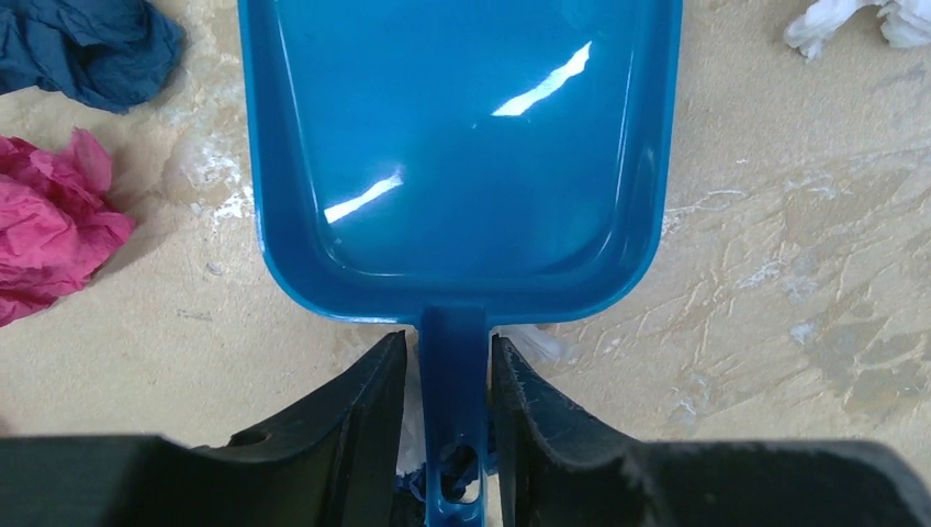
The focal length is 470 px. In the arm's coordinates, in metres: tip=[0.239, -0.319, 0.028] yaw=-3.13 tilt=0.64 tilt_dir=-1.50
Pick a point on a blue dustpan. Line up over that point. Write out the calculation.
Blue dustpan: at (460, 121)
Spot straight below the gripper: (447, 345)
Error right in the image ≈ 0.003 m
Error up in the image ≈ 0.069 m
Image right, in the arm's axes = (cos(yaw), sin(yaw)) = (cos(-3.13), sin(-3.13)) = (-1.000, -0.012)
Image up, in the arm's axes = (-sin(yaw), cos(yaw)) = (0.012, -1.000)
Move = error right × image right + error up × image up = 0.003 × (-1.000, -0.012) + 0.069 × (0.012, -1.000) = (-0.002, -0.069) m
New position = tip + move = (0.239, -0.319) + (-0.002, -0.069) = (0.237, -0.388) m
Distance to move = √((-0.002)² + (-0.069)²) = 0.069 m
Lined up already (within 0.02 m)? 0.069 ≥ 0.02, so no
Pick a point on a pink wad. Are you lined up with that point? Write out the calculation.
Pink wad: at (63, 230)
Spot straight below the gripper: (447, 345)
Error right in the image ≈ -0.104 m
Error up in the image ≈ 0.037 m
Image right, in the arm's axes = (cos(yaw), sin(yaw)) = (cos(-3.13), sin(-3.13)) = (-1.000, -0.012)
Image up, in the arm's axes = (-sin(yaw), cos(yaw)) = (0.012, -1.000)
Move = error right × image right + error up × image up = -0.104 × (-1.000, -0.012) + 0.037 × (0.012, -1.000) = (0.104, -0.036) m
New position = tip + move = (0.239, -0.319) + (0.104, -0.036) = (0.343, -0.355) m
Distance to move = √(0.104² + (-0.036)²) = 0.110 m
Lined up (within 0.02 m)? 0.110 ≥ 0.02, so no
